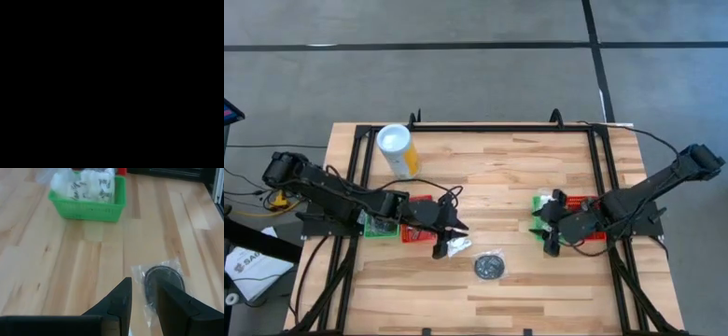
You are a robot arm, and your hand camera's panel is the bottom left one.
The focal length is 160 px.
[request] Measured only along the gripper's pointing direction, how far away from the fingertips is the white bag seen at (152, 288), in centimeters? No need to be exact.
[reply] 15 centimeters
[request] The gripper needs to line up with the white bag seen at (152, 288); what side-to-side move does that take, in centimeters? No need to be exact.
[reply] 3 centimeters right
